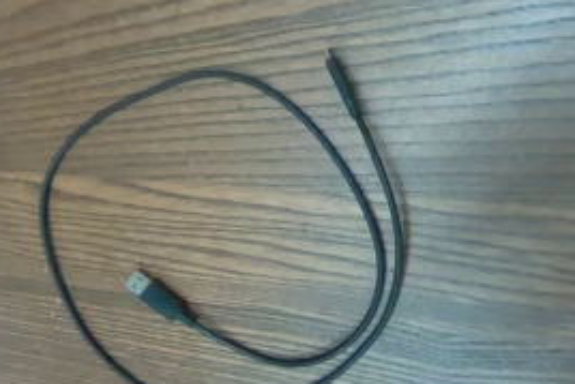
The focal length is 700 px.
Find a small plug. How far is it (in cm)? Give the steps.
Pixel: (149, 288)
Endpoints: (129, 277), (195, 321)
Size in pixels = sqrt((195 - 129)^2 + (321 - 277)^2) = 79 px
Actual size ≈ 4.9 cm
Distance from the camera = focal length * actual size / size in pixels = 700 * 4.9 / 79 = 43.4 cm
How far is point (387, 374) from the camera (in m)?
0.39
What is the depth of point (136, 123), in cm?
42.6
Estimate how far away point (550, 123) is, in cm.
34.5
